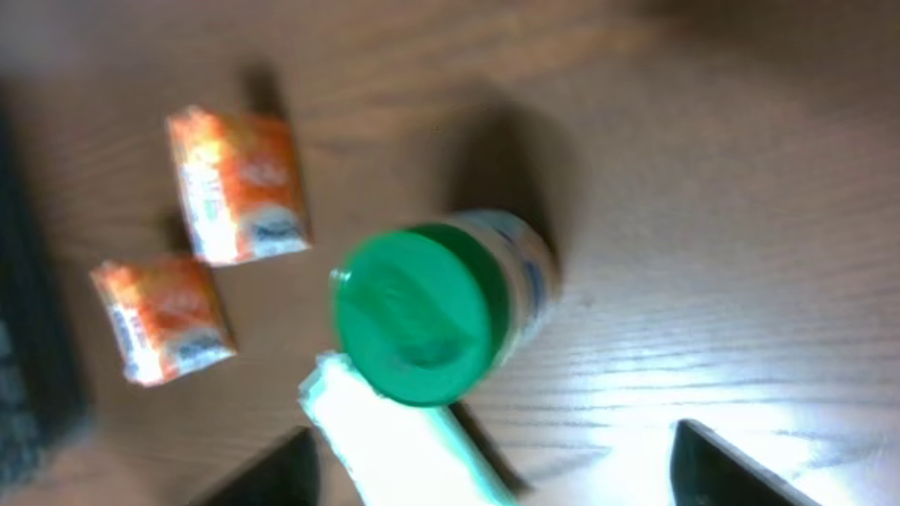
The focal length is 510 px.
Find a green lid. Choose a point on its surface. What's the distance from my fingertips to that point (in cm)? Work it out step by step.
Where the fingertips would meet: at (485, 469), depth ≈ 9.5 cm
Green lid: at (420, 286), depth ≈ 17.9 cm
Ahead = object depth − fingertip depth = 17.9 − 9.5 = 8.4 cm
Right of the fingertips ≈ -2.3 cm
Down from the fingertips ≈ -3.3 cm
Distance = √(ahead² + right² + down²) = √(8.4² + (-2.3)² + (-3.3)²) = 9.3 cm
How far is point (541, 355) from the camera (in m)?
0.257
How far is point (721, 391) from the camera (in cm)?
22.5
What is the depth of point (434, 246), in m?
0.174
